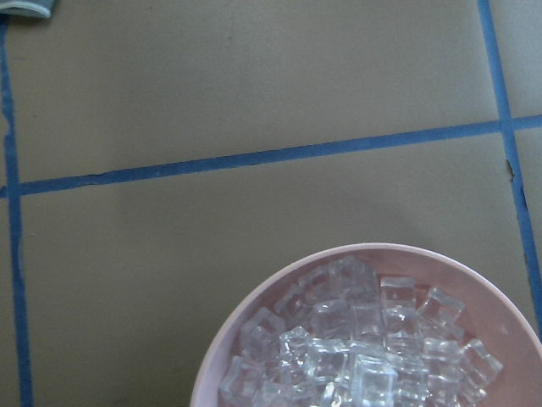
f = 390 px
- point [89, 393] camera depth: 30 centimetres.
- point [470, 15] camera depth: 34 centimetres.
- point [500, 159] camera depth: 32 centimetres.
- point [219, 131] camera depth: 32 centimetres.
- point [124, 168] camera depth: 31 centimetres.
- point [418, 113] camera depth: 33 centimetres.
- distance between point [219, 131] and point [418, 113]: 17 centimetres.
